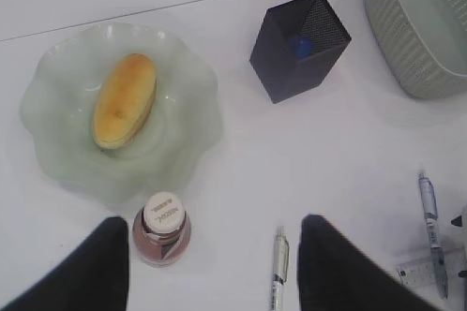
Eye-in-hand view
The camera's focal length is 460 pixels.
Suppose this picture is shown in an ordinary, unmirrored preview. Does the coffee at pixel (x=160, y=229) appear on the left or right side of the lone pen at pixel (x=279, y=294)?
Left.
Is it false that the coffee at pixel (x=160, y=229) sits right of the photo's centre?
Yes.
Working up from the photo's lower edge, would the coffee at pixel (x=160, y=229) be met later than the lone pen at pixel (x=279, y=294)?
Yes.
